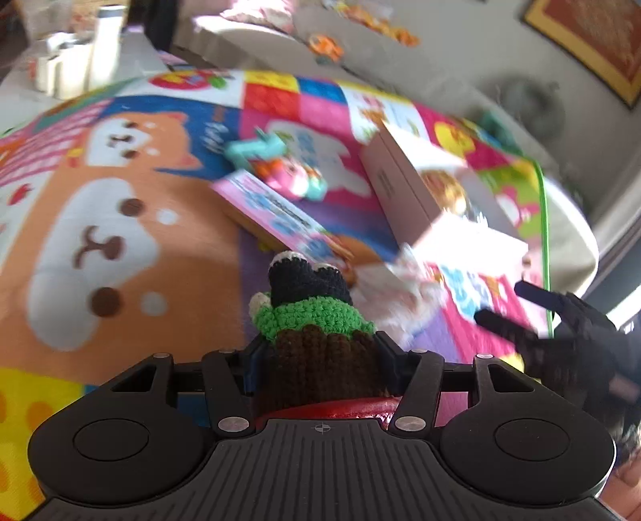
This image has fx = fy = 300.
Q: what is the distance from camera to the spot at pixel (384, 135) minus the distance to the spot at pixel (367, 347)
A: 247mm
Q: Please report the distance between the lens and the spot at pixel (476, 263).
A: 344mm
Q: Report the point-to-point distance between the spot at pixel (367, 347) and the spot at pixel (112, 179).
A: 244mm
